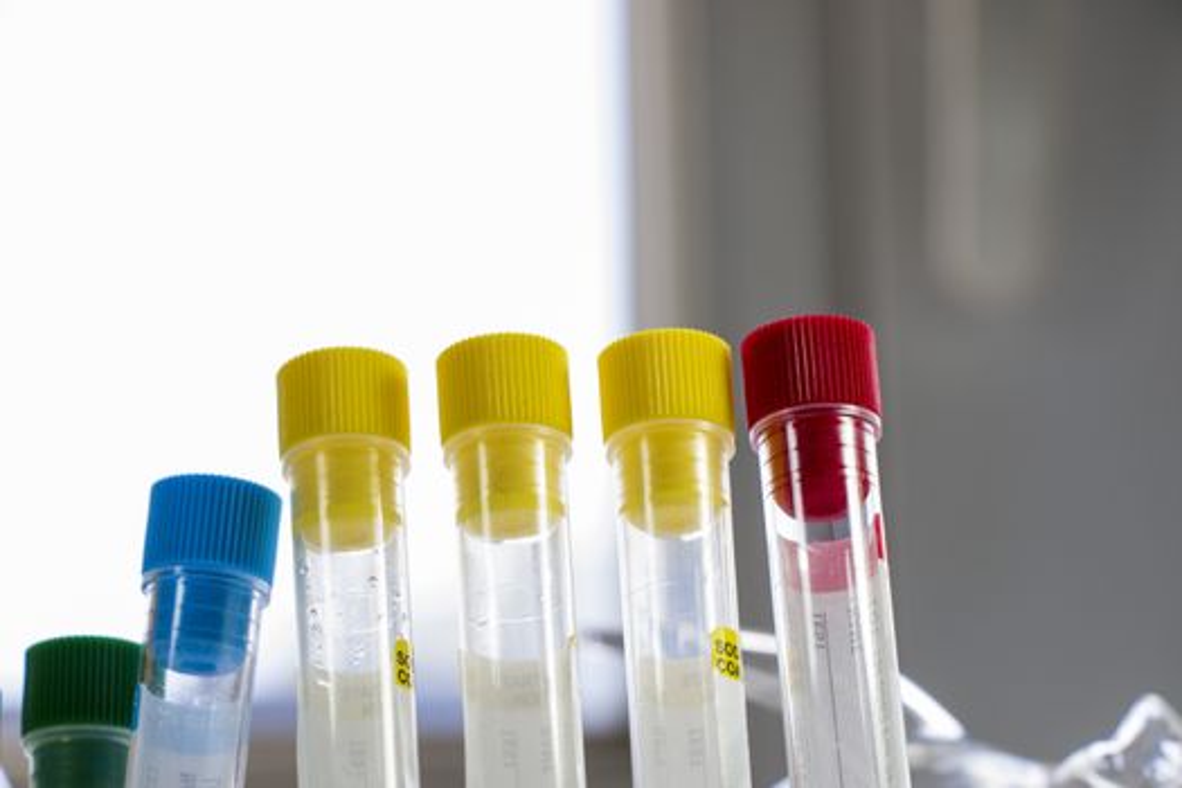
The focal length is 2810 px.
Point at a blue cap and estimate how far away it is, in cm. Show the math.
Position in the image: (212, 525)
Edges: (149, 518), (278, 532)
Span in pixels = sqrt((278 - 149)^2 + (532 - 518)^2) = 130 px
Real span: about 1.6 cm
Depth = focal length * real span / span in pixels = 2810 * 1.6 / 130 = 34.6 cm
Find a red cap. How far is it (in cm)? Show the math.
Position in the image: (809, 365)
Edges: (744, 372), (876, 359)
Span in pixels = sqrt((876 - 744)^2 + (372 - 359)^2) = 133 px
Real span: about 1.6 cm
Depth = focal length * real span / span in pixels = 2810 * 1.6 / 133 = 33.8 cm
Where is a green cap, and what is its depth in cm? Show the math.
Position in the image: (79, 683)
Edges: (25, 696), (138, 669)
Span in pixels = sqrt((138 - 25)^2 + (696 - 669)^2) = 116 px
Real span: about 1.5 cm
Depth = focal length * real span / span in pixels = 2810 * 1.5 / 116 = 36.3 cm
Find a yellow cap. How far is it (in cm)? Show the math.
Position in the image: (503, 383)
Edges: (440, 388), (566, 379)
Span in pixels = sqrt((566 - 440)^2 + (388 - 379)^2) = 126 px
Real span: about 1.5 cm
Depth = focal length * real span / span in pixels = 2810 * 1.5 / 126 = 33.5 cm
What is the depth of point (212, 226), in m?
0.47
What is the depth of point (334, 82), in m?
0.49
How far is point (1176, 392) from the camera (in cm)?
48.5
